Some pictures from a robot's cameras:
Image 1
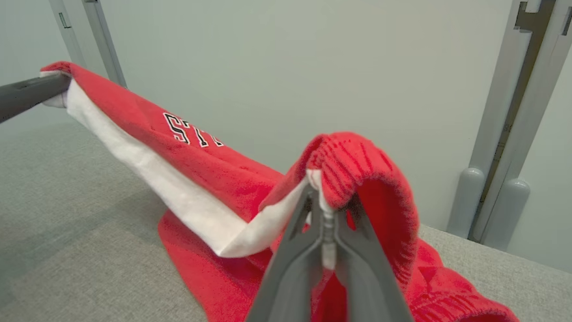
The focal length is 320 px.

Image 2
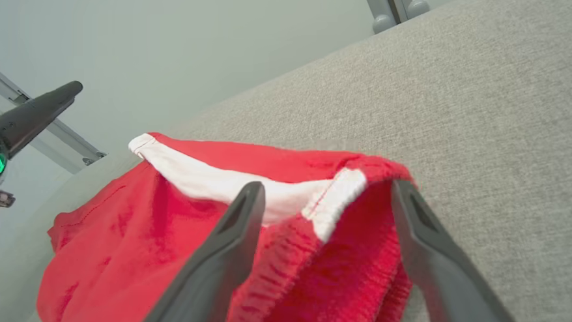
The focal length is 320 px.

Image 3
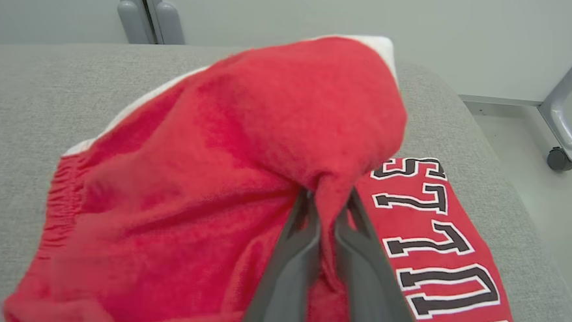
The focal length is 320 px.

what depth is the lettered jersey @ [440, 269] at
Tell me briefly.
The lettered jersey @ [440, 269] appears at a camera distance of 17.4cm.
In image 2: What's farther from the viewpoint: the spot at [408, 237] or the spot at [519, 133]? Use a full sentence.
Between the spot at [408, 237] and the spot at [519, 133], the greater distance from the camera belongs to the spot at [519, 133].
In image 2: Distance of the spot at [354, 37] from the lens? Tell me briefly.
The spot at [354, 37] sits 67.1cm from the camera.
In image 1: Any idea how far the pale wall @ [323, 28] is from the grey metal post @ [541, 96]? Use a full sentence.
The grey metal post @ [541, 96] lies at a distance from the pale wall @ [323, 28] of about 35.9cm.
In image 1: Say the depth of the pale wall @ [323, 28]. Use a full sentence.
The distance between the lens and the pale wall @ [323, 28] is 56.6cm.
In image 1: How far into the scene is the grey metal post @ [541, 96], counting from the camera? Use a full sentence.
From where the picture was taken, the grey metal post @ [541, 96] is about 42.6cm away.
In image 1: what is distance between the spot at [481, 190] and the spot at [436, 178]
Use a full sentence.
The Euclidean distance from the spot at [481, 190] to the spot at [436, 178] measures 7.7cm.
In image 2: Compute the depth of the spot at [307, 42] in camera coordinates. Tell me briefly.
From the lens, the spot at [307, 42] is about 70.4cm away.
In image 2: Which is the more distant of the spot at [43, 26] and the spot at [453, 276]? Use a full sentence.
Of the pair the spot at [43, 26] and the spot at [453, 276], the one farther out is the spot at [43, 26].
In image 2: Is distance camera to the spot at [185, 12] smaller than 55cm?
no
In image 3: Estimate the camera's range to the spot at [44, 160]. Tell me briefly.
The spot at [44, 160] sits 23.1cm from the camera.
